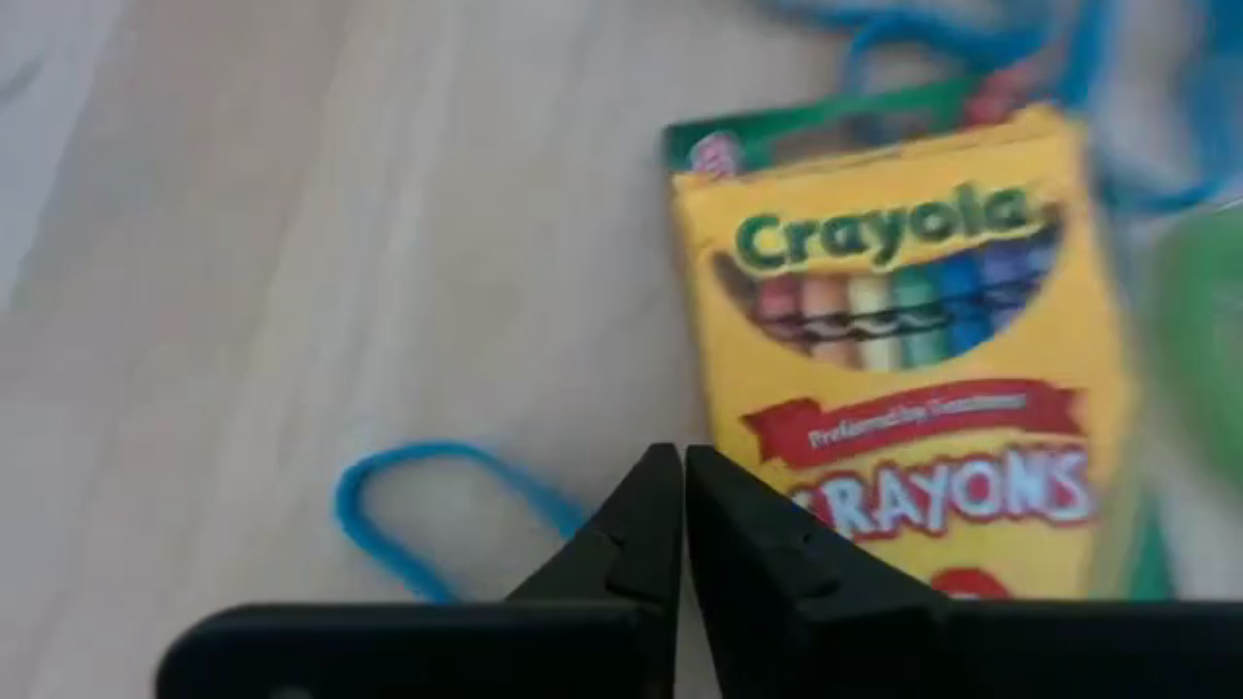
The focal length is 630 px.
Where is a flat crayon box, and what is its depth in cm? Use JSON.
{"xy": [913, 369], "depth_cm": 10.4}
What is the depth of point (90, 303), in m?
0.12
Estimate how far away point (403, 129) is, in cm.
13.0
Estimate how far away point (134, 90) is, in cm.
13.0
